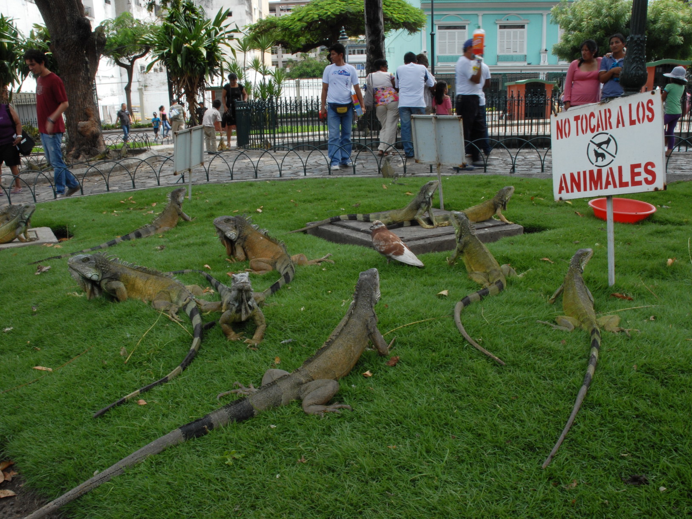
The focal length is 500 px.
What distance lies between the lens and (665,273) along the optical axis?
175 inches

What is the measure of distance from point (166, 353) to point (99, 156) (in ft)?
42.1

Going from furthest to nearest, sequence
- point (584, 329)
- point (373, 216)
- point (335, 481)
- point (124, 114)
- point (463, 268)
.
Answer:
point (124, 114), point (373, 216), point (463, 268), point (584, 329), point (335, 481)

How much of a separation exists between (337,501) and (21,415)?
84.1 inches

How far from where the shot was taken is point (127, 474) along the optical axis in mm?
2479

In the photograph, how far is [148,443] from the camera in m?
2.66

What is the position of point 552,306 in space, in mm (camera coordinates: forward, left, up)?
(3887, -1608, -364)

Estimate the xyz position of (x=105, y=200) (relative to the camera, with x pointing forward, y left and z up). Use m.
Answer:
(9.14, 4.47, 1.09)

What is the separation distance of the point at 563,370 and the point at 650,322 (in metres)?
0.96

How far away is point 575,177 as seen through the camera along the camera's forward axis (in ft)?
13.7

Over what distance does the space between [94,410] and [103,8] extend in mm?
55511

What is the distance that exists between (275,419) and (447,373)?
1.08 metres

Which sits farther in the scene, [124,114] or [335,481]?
[124,114]

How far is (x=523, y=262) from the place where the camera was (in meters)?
4.82

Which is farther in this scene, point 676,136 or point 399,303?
point 676,136

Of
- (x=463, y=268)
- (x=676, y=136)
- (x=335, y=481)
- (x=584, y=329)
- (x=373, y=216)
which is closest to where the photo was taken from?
(x=335, y=481)

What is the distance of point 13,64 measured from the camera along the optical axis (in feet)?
66.7

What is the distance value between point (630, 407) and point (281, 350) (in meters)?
2.15

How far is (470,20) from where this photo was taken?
45.9 meters

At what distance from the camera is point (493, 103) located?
57.4ft

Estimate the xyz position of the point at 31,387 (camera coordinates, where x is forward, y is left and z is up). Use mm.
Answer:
(3338, 2138, -869)

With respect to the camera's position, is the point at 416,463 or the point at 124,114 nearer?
the point at 416,463

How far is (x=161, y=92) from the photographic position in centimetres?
5180
